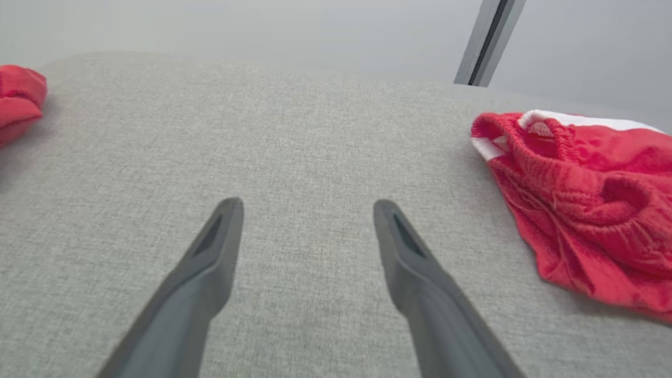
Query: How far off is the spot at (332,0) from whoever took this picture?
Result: roughly 597 mm
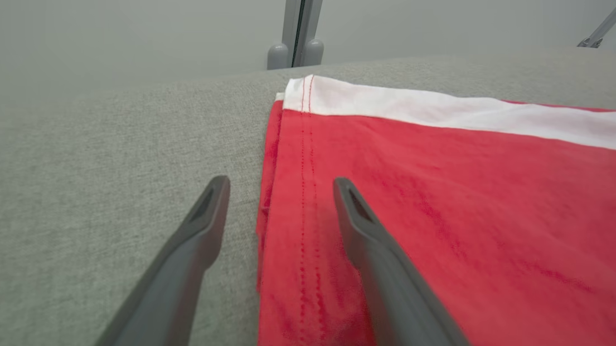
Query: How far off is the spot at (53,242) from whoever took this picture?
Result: roughly 115 mm
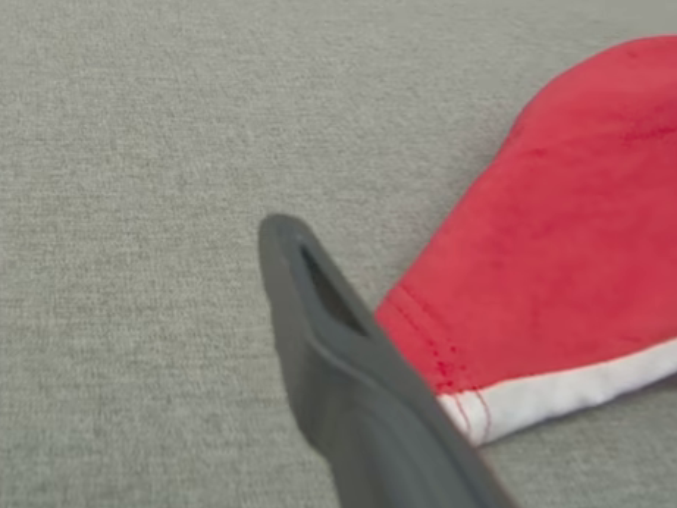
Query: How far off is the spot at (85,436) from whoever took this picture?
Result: roughly 156 mm
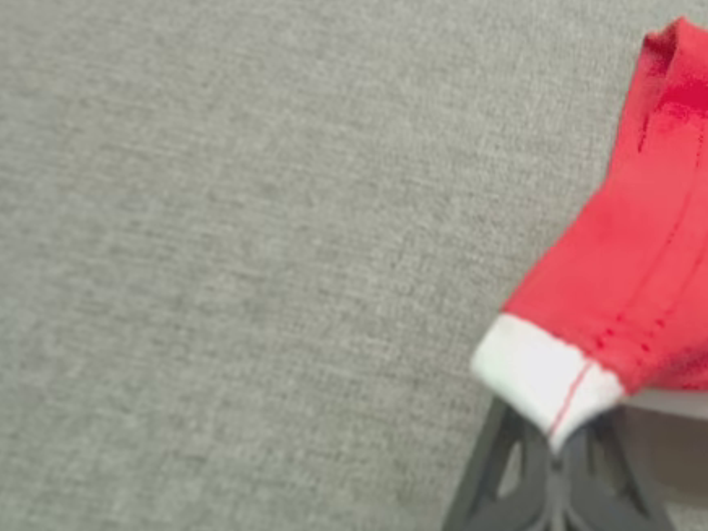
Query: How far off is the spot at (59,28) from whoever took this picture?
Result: roughly 208 mm
